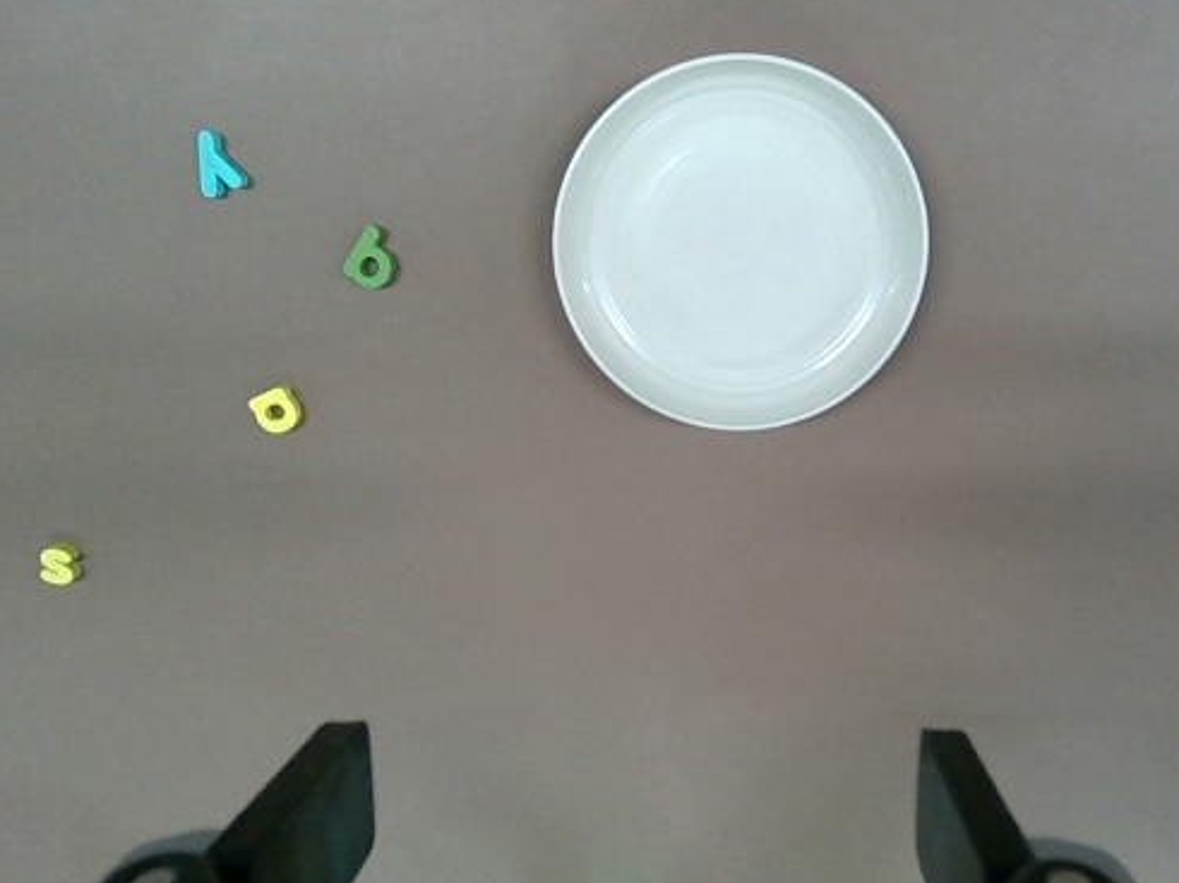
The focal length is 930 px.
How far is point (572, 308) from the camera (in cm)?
50.2
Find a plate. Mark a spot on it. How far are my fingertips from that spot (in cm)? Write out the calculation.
Where the fingertips would meet: at (653, 749), depth ≈ 16.4 cm
Plate: at (743, 209), depth ≈ 50.5 cm
Ahead = object depth - fingertip depth = 50.5 - 16.4 = 34.1 cm
Right of the fingertips ≈ 2.6 cm
Down from the fingertips ≈ -16.9 cm
Total distance = √(ahead² + right² + down²) = √(34.1² + 2.6² + (-16.9)²) = 38.1 cm
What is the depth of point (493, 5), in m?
0.480
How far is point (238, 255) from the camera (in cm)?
51.9
